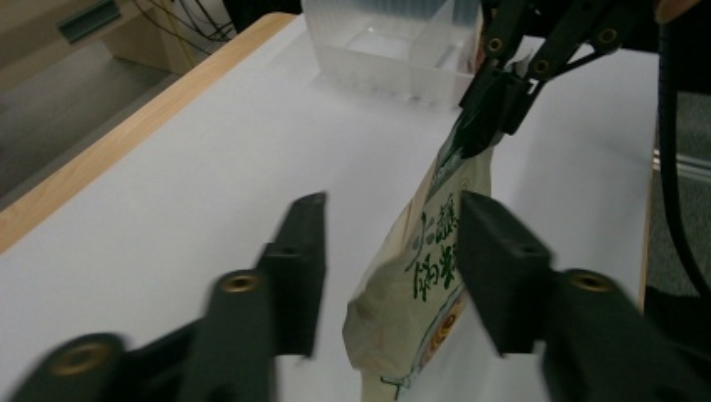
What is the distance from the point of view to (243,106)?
0.44m

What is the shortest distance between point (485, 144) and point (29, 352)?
0.35 meters

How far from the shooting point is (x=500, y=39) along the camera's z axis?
153 mm

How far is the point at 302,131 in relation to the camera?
401 mm

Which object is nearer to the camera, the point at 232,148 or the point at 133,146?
the point at 232,148

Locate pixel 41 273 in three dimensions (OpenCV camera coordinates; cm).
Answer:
(-27.6, 6.4, 31.6)

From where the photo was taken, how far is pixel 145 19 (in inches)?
58.34

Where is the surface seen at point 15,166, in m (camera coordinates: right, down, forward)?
(-1.273, -0.130, 1.353)

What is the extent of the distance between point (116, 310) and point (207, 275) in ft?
0.24

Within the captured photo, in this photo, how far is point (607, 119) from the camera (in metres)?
0.37

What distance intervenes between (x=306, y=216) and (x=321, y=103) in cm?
36.0

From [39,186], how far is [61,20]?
1089 millimetres

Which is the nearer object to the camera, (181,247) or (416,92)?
(181,247)

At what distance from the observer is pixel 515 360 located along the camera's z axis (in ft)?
0.78

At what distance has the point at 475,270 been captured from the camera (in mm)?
91

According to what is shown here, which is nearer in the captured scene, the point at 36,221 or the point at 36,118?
the point at 36,221

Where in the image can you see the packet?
(420, 283)

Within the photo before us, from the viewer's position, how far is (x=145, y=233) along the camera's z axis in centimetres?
33.4
